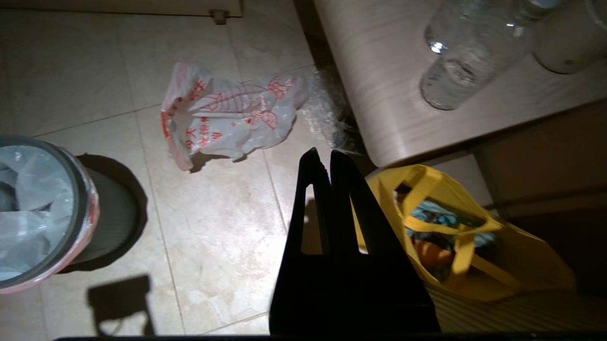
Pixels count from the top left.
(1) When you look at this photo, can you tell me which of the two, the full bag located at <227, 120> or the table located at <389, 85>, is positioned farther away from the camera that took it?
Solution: It's the full bag.
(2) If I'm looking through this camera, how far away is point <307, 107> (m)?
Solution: Approximately 0.848 m.
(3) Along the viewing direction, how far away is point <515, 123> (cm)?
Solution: 44.4 cm from the camera.
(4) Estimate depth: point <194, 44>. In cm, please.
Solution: Maybe 89.4 cm.
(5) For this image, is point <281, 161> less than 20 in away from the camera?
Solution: no
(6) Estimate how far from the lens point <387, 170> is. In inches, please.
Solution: Around 20.5 in.
